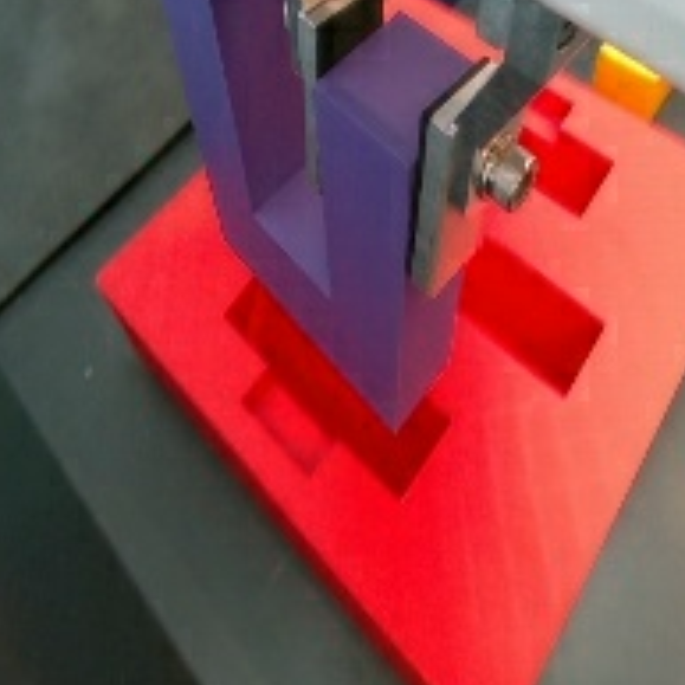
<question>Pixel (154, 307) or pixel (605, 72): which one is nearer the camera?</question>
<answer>Pixel (154, 307)</answer>
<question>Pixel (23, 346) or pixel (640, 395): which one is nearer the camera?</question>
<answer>Pixel (640, 395)</answer>
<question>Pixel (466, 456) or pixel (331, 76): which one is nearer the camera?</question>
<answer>Pixel (331, 76)</answer>
